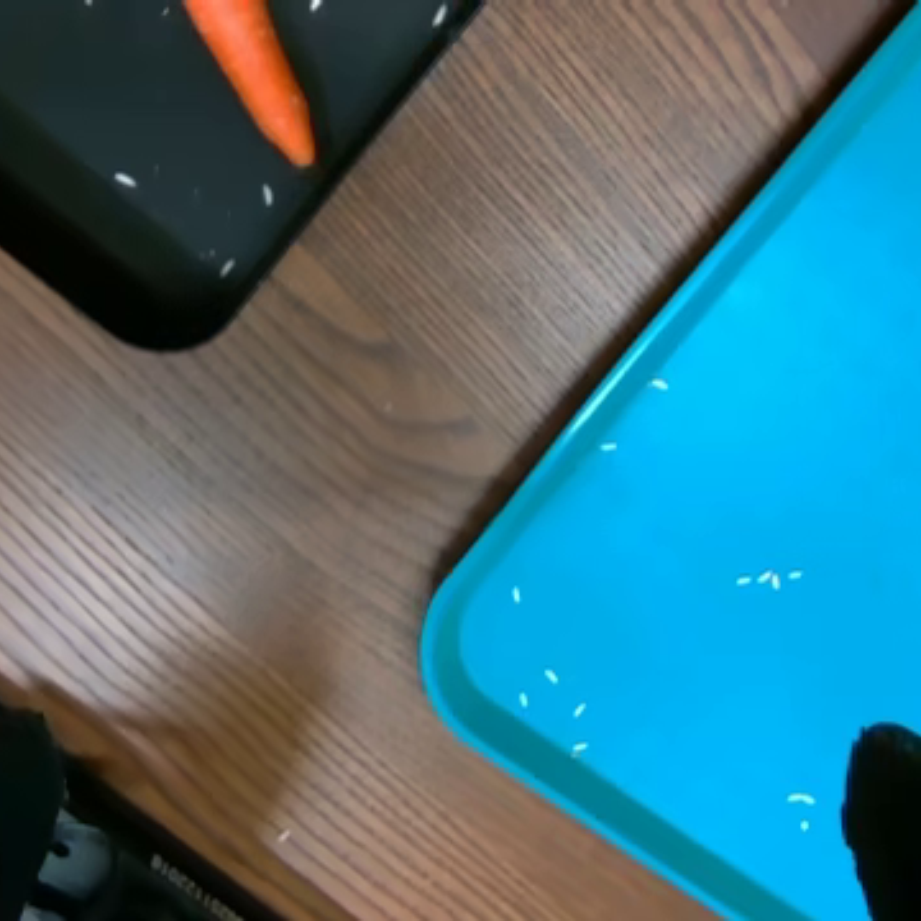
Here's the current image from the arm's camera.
Query: From the camera's view, does the carrot at x=262, y=65 sit to the right or to the left of the black tray at x=24, y=98?
Result: right
Query: Considering only vertical motion in the image, which direction moves the gripper away from the carrot at x=262, y=65?
Result: down
Query: If the gripper travels 30 centimetres the way it's pointing, do its fingertips stop short of the point level with the black tray at x=24, y=98?
Result: no
Query: The gripper should line up with the black tray at x=24, y=98. Does that mean moving down or up in the image?
Result: up
